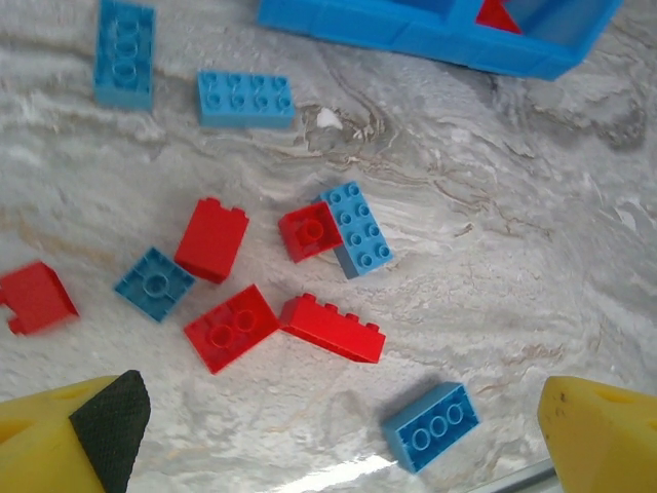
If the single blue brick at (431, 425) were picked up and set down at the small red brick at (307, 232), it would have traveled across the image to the left.
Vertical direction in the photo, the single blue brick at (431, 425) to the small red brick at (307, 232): up.
